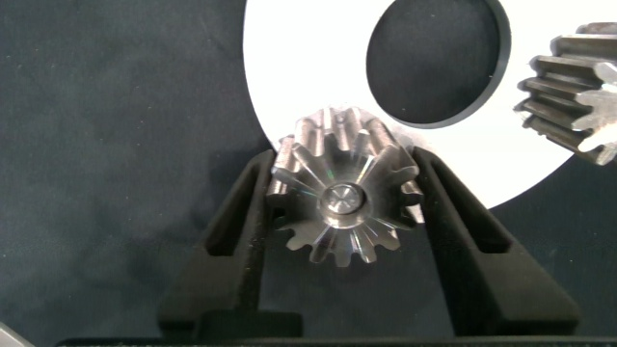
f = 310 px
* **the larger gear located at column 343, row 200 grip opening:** 4.4 centimeters
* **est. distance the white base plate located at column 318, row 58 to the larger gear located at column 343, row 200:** 5.2 centimeters
